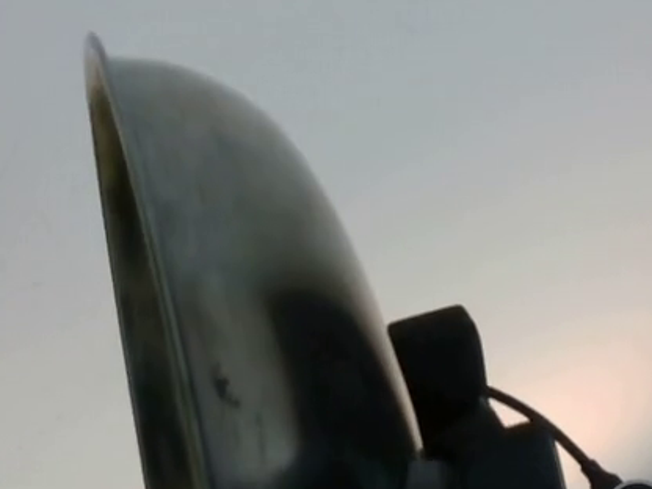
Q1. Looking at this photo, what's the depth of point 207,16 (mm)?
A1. 610 mm

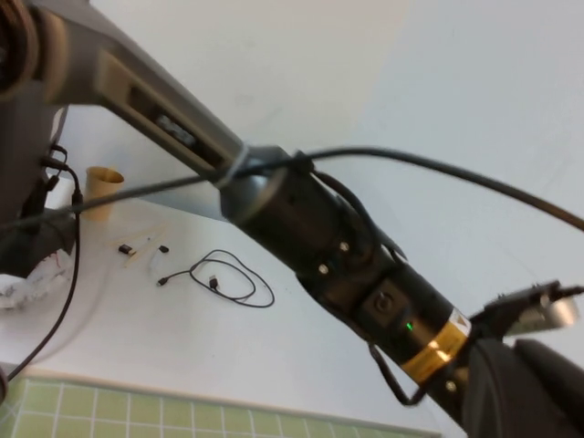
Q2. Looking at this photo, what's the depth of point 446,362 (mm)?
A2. 346 mm

